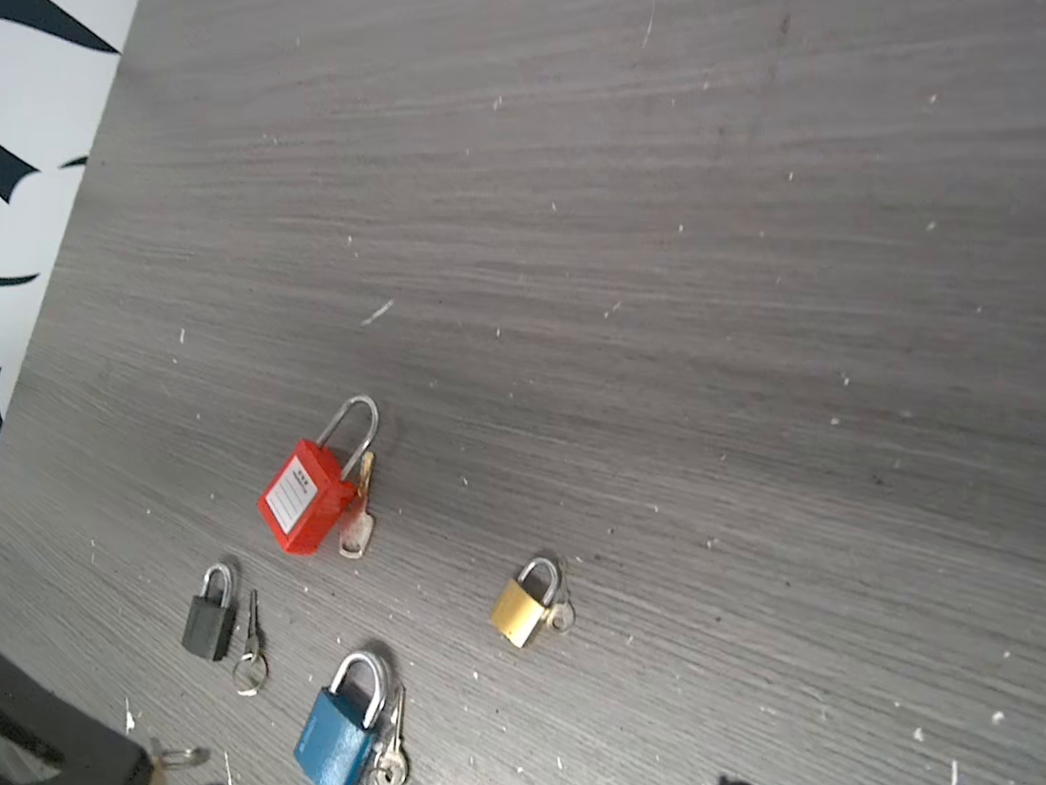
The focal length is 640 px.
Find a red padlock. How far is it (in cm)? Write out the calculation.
Position in the image: (311, 489)
Endpoints: (293, 450), (355, 493)
Size in pixels = √((355 − 293)² + (493 − 450)²) = 75 px
Real size ≈ 4.2 cm
Depth = focal length × real size ÷ size in pixels = 640 × 4.2 ÷ 75 = 35.8 cm
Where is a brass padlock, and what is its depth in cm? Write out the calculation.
Position in the image: (520, 608)
Endpoints: (503, 633), (552, 560)
Size in pixels = √((552 − 503)² + (633 − 560)²) = 88 px
Real size ≈ 3.6 cm
Depth = focal length × real size ÷ size in pixels = 640 × 3.6 ÷ 88 = 26.2 cm
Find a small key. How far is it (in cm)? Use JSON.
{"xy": [356, 529], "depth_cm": 34.1}
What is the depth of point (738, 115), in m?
0.274
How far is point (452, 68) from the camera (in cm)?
37.4
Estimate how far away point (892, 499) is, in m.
0.217
